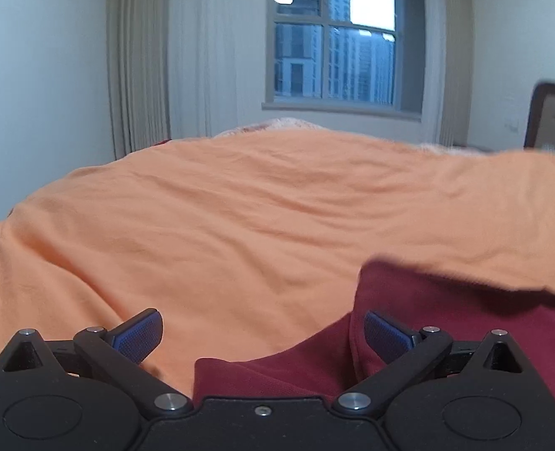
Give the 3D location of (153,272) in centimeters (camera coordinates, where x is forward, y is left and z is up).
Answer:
(25.6, 10.7, -4.1)

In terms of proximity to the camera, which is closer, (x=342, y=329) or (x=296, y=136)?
(x=342, y=329)

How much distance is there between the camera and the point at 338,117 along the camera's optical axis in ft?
9.06

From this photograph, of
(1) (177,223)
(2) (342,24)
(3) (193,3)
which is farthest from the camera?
(2) (342,24)

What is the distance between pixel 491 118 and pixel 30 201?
3.00 meters

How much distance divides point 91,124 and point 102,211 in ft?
8.02

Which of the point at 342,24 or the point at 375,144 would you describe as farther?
the point at 342,24

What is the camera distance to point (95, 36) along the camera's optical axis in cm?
199.6

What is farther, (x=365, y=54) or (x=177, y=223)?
(x=365, y=54)

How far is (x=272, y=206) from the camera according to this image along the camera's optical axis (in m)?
0.41

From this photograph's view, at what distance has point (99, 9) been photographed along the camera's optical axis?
6.365 feet

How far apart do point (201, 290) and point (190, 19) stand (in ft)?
9.28

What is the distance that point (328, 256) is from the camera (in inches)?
12.69

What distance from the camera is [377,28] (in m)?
2.98

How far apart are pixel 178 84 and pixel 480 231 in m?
2.71

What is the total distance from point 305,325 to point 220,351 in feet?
0.23

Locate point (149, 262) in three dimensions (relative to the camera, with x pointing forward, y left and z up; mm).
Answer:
(266, 116, -33)

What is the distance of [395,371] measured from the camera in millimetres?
73

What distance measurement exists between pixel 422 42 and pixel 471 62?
2.312ft

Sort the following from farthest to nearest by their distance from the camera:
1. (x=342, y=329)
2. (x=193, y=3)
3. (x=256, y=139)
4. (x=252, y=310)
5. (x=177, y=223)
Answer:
(x=193, y=3) > (x=256, y=139) > (x=177, y=223) > (x=252, y=310) > (x=342, y=329)

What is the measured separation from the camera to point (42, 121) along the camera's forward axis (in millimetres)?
1545

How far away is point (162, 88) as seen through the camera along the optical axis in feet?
8.12

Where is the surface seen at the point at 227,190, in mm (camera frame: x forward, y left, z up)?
(431, 69, 48)
